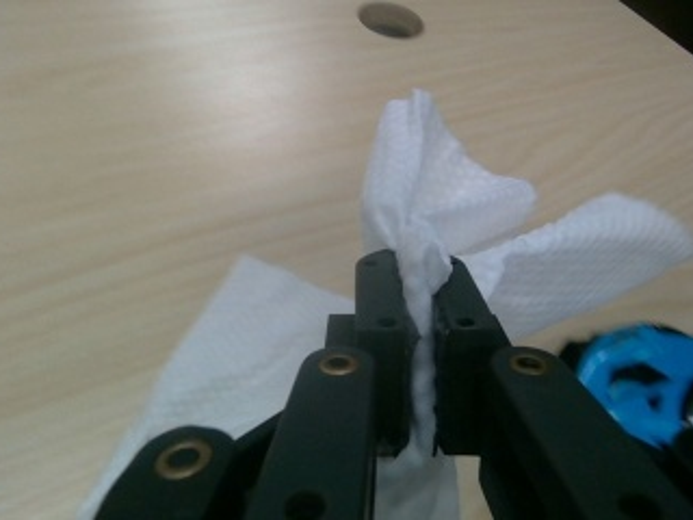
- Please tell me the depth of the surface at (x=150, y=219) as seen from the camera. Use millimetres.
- ~208 mm
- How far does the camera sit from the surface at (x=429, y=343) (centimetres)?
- ~8.8 cm
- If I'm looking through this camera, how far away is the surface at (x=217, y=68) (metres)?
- ~0.275 m
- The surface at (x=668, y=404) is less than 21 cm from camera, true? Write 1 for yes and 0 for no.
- 1
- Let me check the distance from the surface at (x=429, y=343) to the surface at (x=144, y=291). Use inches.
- ~5.5 in
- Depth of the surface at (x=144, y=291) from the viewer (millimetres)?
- ~189 mm
